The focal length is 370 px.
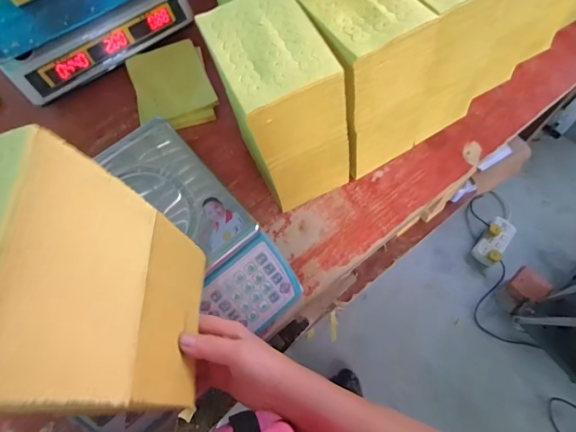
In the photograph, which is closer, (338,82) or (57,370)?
(57,370)

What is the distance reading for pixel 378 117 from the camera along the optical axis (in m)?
0.499

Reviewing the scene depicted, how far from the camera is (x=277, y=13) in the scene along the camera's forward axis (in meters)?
0.433

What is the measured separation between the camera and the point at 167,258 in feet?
1.187

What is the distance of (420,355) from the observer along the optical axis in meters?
1.304

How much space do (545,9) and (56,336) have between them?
754 mm

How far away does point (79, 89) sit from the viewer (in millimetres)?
671

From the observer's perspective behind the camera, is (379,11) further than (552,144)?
No

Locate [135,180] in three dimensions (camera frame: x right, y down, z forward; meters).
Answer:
(-0.188, -0.044, 0.479)

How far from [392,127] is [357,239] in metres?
0.175

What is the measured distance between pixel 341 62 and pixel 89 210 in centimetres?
29.4

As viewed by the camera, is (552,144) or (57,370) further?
(552,144)

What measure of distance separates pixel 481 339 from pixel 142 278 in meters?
1.338

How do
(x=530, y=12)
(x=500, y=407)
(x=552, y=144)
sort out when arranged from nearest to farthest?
(x=530, y=12) → (x=500, y=407) → (x=552, y=144)

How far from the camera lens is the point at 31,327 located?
0.760 ft

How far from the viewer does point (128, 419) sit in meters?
0.452

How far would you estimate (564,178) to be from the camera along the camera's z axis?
4.903 ft

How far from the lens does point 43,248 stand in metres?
0.246

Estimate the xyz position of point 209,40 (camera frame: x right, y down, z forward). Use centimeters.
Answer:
(-8.9, -20.3, 43.8)

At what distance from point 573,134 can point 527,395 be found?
1.074 meters

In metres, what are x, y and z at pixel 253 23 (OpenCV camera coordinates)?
(-0.039, -0.223, 0.434)

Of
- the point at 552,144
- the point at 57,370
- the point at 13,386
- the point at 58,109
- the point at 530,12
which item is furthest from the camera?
the point at 552,144

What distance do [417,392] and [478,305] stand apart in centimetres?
38.5
